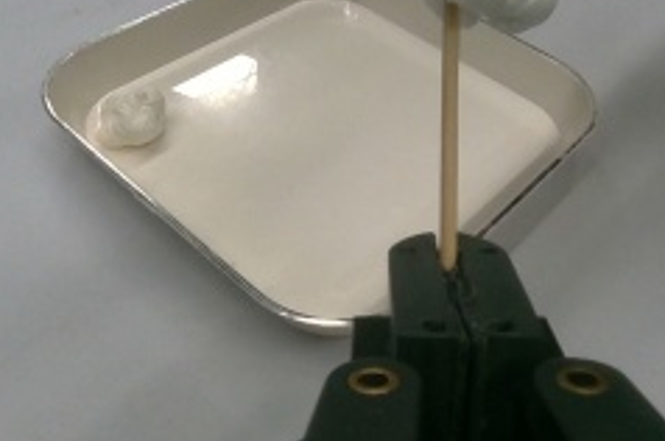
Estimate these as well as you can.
- check: width of the white cotton wad seen at 135,107 < 8.1 millimetres? (Y/N)
- N
